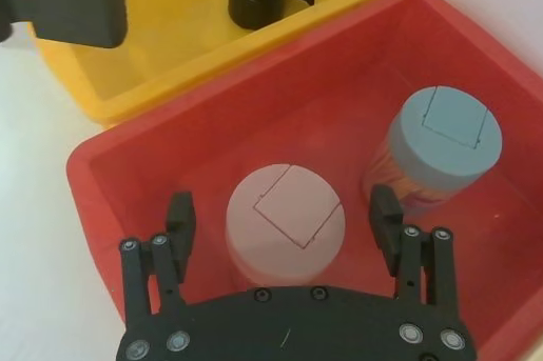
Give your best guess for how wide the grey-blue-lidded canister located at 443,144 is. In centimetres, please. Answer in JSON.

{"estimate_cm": 4.5}

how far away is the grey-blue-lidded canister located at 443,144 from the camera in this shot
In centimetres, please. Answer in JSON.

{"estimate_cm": 19.1}

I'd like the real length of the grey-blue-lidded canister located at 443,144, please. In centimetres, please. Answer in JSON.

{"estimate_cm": 7.1}

